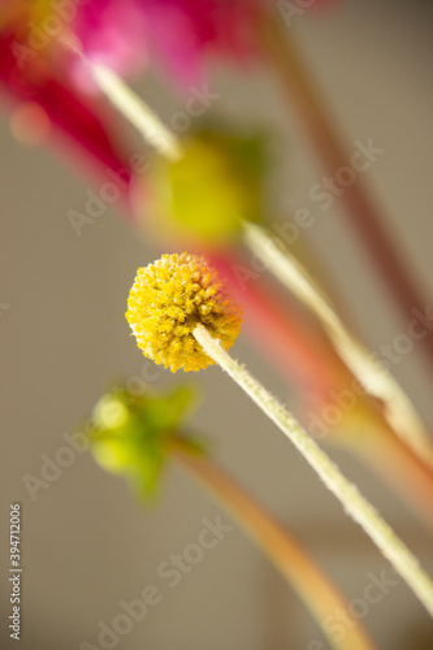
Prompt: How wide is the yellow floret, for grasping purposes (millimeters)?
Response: approximately 25 millimetres

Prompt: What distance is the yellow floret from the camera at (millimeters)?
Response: approximately 218 millimetres

